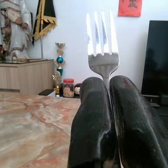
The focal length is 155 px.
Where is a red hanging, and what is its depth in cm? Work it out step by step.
Location: (129, 8)
Opposite edges: (118, 8), (141, 8)
Span in the image = 141 - 118 = 23 px
Actual span: about 19.3 cm
Distance from the camera = focal length * actual span / span in the image = 155 * 19.3 / 23 = 130.1 cm
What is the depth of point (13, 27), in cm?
130.0
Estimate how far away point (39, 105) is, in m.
0.758
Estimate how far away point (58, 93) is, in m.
1.474
